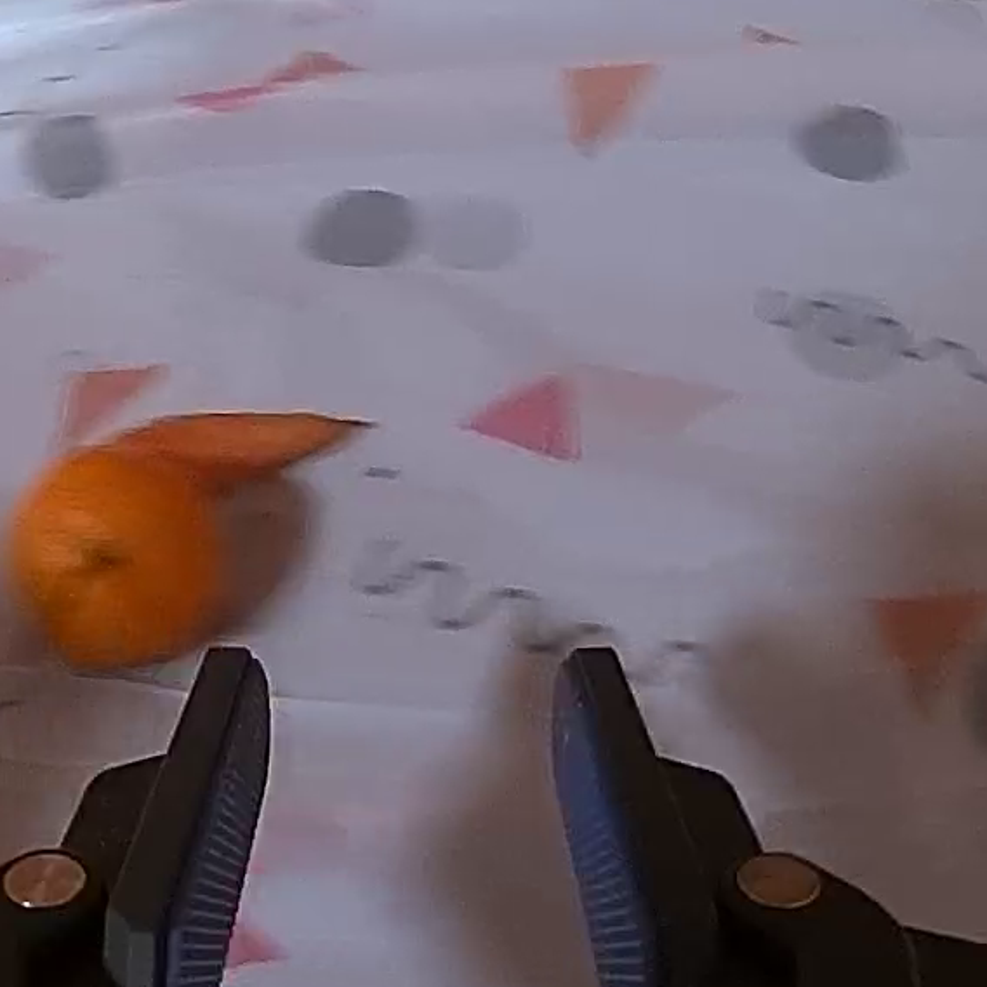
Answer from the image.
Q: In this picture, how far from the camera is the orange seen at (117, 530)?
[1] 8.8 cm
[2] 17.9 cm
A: [2] 17.9 cm
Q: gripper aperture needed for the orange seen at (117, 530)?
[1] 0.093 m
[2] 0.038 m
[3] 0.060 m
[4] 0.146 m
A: [2] 0.038 m
